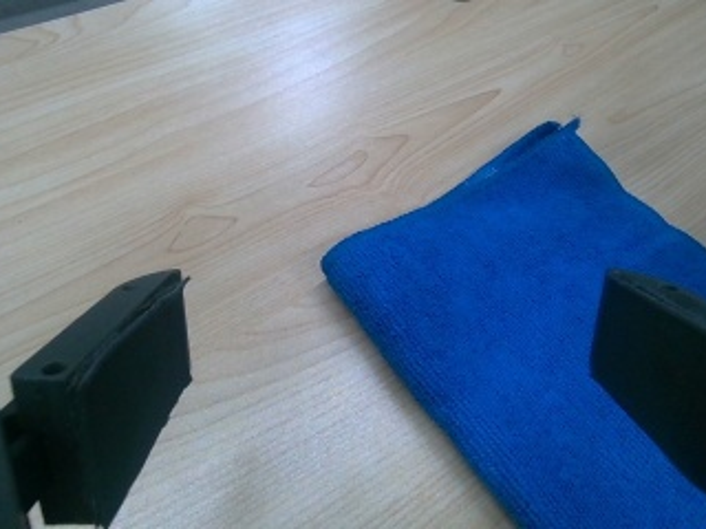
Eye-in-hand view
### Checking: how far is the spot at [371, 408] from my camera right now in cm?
The spot at [371, 408] is at a depth of 16.9 centimetres.

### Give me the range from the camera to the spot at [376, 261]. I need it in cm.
The camera's distance to the spot at [376, 261] comes out to 18.5 centimetres.

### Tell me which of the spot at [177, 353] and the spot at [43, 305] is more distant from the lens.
Of the pair the spot at [177, 353] and the spot at [43, 305], the one farther out is the spot at [43, 305].

